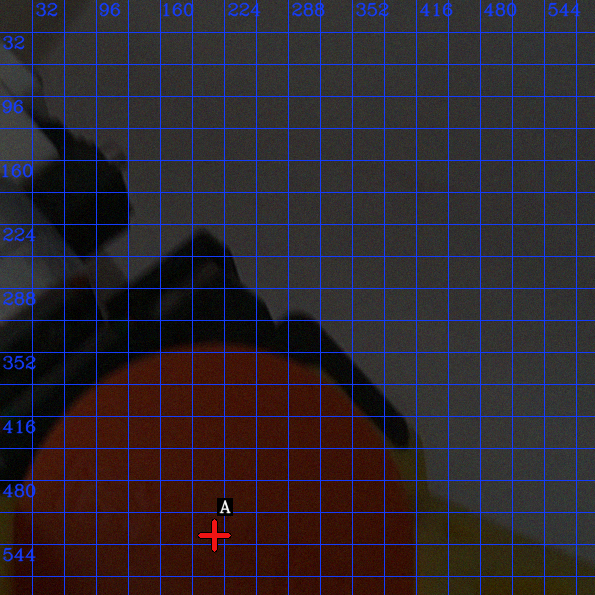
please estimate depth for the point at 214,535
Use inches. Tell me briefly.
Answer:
From the viewpoint of this photo, the point at 214,535 is 2.9in away.
